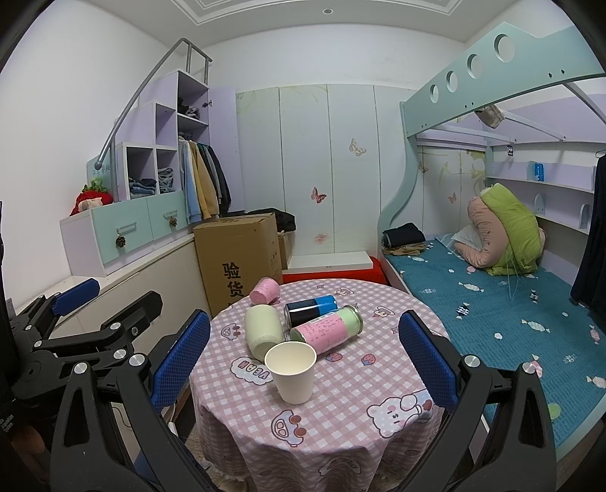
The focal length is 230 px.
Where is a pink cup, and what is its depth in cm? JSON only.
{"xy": [265, 290], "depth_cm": 61.1}
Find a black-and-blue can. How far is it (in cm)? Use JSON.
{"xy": [311, 307], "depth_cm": 48.8}
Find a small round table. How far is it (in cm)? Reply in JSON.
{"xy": [352, 416], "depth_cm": 26.9}
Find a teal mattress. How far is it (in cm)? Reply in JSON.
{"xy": [492, 310], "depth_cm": 80.7}
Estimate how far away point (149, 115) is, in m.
0.99
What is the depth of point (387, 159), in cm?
173.6
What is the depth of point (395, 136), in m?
1.67
